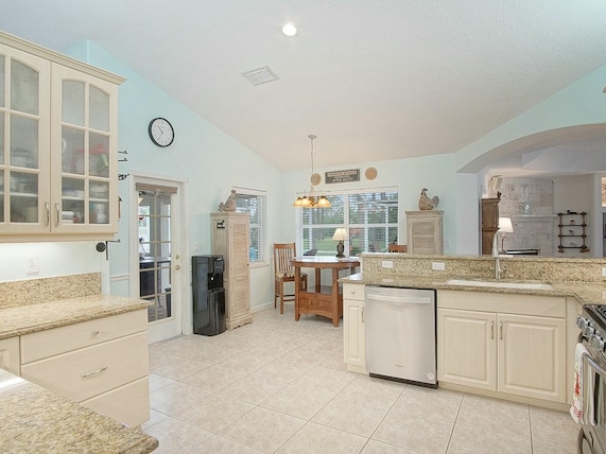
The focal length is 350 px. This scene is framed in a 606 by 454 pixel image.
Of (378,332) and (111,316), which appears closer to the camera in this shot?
(111,316)

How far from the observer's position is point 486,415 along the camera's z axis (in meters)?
2.55

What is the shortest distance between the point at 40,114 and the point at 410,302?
2869 mm

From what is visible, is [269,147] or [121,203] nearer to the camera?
[121,203]

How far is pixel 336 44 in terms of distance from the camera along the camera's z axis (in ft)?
10.5

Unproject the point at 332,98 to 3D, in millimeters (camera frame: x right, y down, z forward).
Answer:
(349, -1515, 4163)

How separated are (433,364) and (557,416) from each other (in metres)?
0.87

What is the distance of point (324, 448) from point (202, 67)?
367cm

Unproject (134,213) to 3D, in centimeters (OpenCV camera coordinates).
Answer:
(-190, -15, 399)

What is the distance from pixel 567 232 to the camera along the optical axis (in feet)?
29.5

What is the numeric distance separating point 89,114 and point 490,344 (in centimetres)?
329

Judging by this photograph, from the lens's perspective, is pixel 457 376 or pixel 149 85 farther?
pixel 149 85

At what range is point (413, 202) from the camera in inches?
226

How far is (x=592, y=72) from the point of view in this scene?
338cm

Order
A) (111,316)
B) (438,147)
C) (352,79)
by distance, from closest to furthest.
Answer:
(111,316) < (352,79) < (438,147)

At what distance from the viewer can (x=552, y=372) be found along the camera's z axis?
8.37 feet

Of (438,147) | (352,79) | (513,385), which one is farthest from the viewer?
(438,147)

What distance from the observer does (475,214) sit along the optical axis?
5.49 metres

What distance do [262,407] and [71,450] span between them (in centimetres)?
209

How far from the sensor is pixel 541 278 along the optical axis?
3015mm

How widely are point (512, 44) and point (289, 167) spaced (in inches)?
161

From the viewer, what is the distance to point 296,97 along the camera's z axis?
13.8ft

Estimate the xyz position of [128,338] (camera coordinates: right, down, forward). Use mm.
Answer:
(-1084, 697, 2211)
